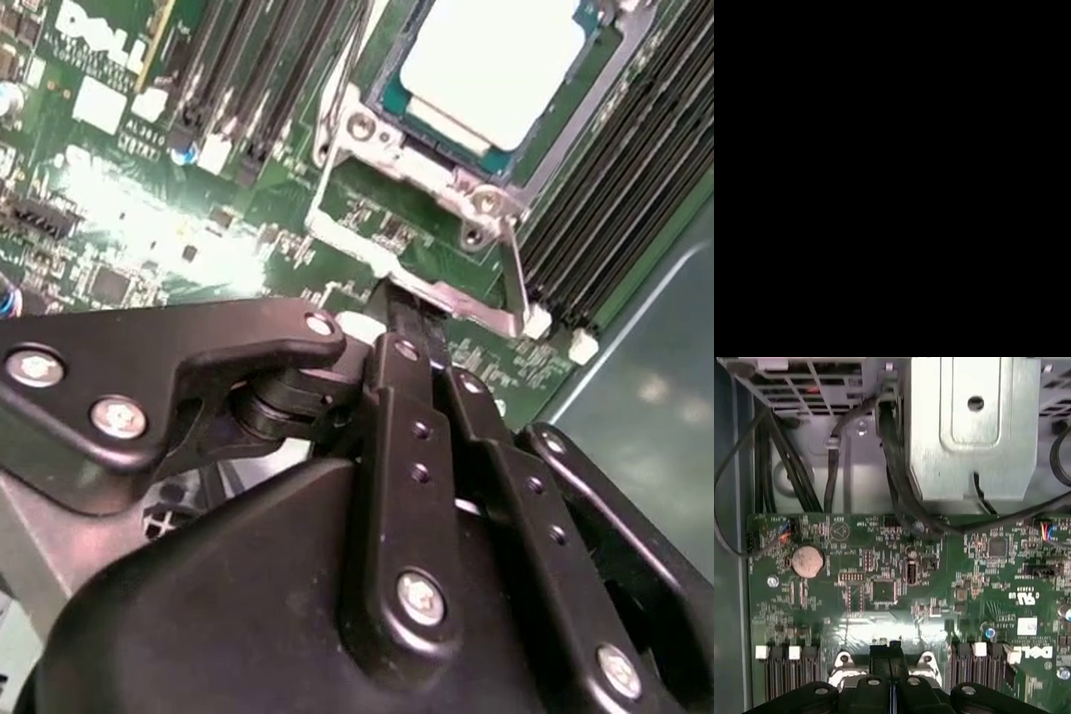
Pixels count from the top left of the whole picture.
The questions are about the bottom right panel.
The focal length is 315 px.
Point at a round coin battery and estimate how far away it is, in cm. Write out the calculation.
Position in the image: (808, 561)
Opposite edges: (796, 572), (819, 549)
Size in the image = √((819 - 796)² + (572 - 549)²) = 33 px
Physical size ≈ 2.1 cm
Depth = focal length × physical size / size in the image = 315 × 2.1 / 33 = 20.0 cm
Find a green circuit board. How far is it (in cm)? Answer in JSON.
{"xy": [878, 573], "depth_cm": 20.5}
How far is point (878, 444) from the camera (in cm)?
21.1
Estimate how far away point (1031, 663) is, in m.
0.21
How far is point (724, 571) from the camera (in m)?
0.18
